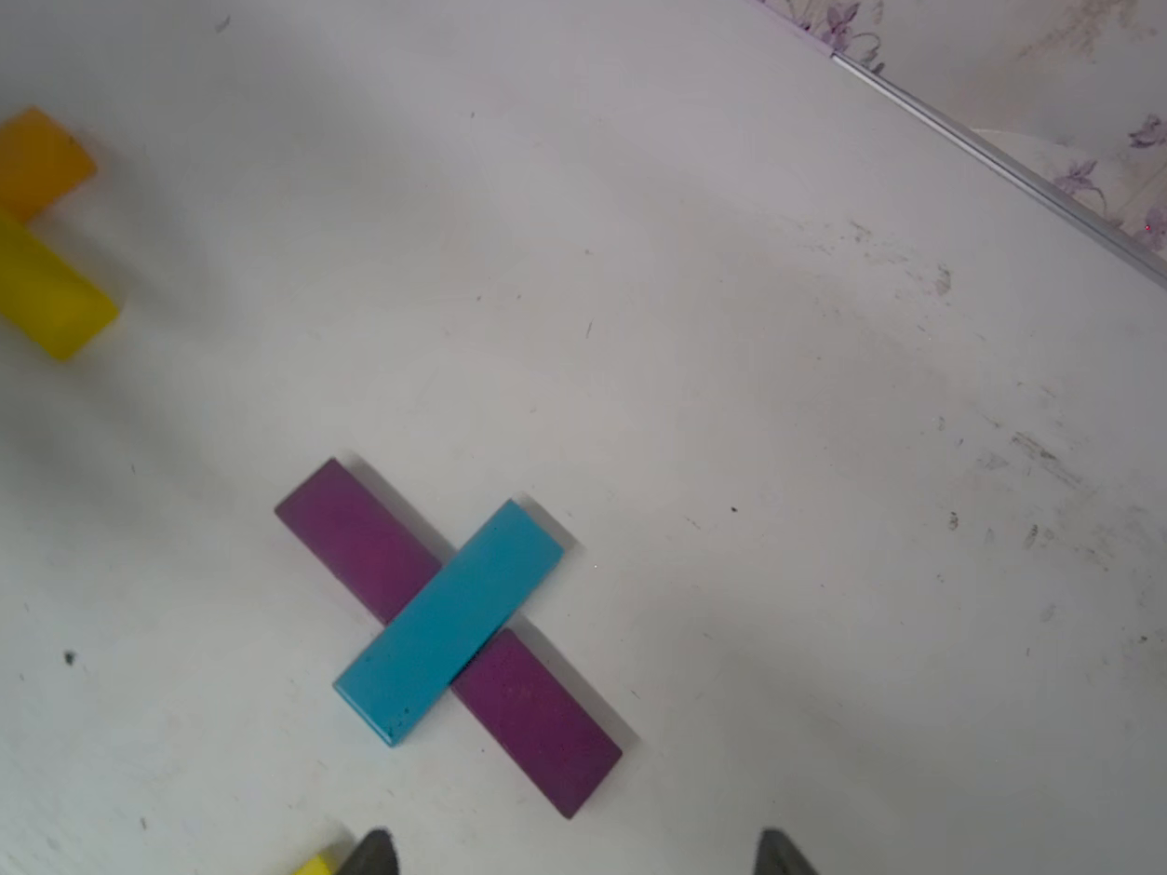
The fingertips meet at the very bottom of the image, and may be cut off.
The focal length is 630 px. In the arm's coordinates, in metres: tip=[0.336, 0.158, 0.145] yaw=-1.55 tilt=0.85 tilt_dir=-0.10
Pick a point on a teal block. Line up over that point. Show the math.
Teal block: at (449, 622)
Where the gripper would land: (511, 815)
Gap right in the picture ≈ -0.026 m
Gap up in the picture ≈ 0.061 m
Picture right, in the arm's axes = (cos(yaw), sin(yaw)) = (cos(-1.55), sin(-1.55)) = (0.021, -1.000)
Picture up, in the arm's axes = (-sin(yaw), cos(yaw)) = (1.000, 0.021)
Move = gap right × picture right + gap up × picture up = -0.026 × (0.021, -1.000) + 0.061 × (1.000, 0.021) = (0.060, 0.027) m
New position = tip + move = (0.336, 0.158) + (0.060, 0.027) = (0.396, 0.185) m
Length of the move = √(0.060² + 0.027²) = 0.066 m
Lined up before moving (within 0.02 m)? 0.066 ≥ 0.02, so no
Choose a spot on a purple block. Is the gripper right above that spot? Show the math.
Purple block: at (356, 533)
Where the gripper would land: (511, 815)
Gap right in the picture ≈ -0.063 m
Gap up in the picture ≈ 0.090 m
Picture right, in the arm's axes = (cos(yaw), sin(yaw)) = (cos(-1.55), sin(-1.55)) = (0.021, -1.000)
Picture up, in the arm's axes = (-sin(yaw), cos(yaw)) = (1.000, 0.021)
Move = gap right × picture right + gap up × picture up = -0.063 × (0.021, -1.000) + 0.090 × (1.000, 0.021) = (0.089, 0.065) m
New position = tip + move = (0.336, 0.158) + (0.089, 0.065) = (0.425, 0.223) m
Length of the move = √(0.089² + 0.065²) = 0.110 m
Lined up (within 0.02 m)? 0.110 ≥ 0.02, so no
